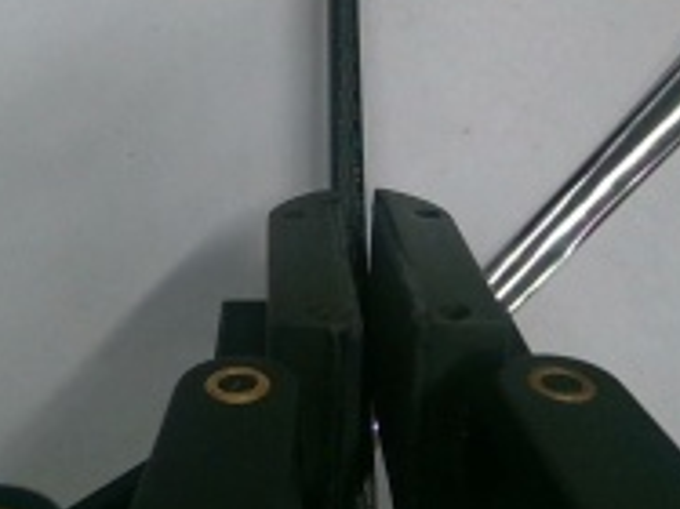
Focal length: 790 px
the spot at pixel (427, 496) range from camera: 8 centimeters
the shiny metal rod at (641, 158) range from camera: 13 centimeters
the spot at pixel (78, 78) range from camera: 12 centimeters
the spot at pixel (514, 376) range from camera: 7 centimeters
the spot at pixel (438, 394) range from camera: 8 centimeters
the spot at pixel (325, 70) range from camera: 13 centimeters
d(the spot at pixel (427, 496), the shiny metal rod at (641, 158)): 8 centimeters
